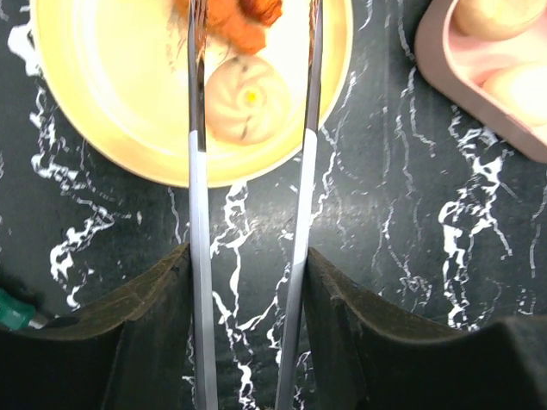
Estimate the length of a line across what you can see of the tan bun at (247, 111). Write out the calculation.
Actual size ≈ 5.5 cm
Endpoints: (247, 56), (247, 143)
Size in pixels = 143 - 56 = 87 px
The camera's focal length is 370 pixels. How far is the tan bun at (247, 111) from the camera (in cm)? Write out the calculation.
Depth = focal length · actual size / size in pixels = 370 · 5.5 / 87 = 23.4 cm
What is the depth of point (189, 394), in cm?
32.2
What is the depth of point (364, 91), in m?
0.287
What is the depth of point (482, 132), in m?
0.311
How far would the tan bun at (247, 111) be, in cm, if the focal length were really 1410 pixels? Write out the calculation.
Depth = focal length · actual size / size in pixels = 1410 · 5.5 / 87 = 89.1 cm
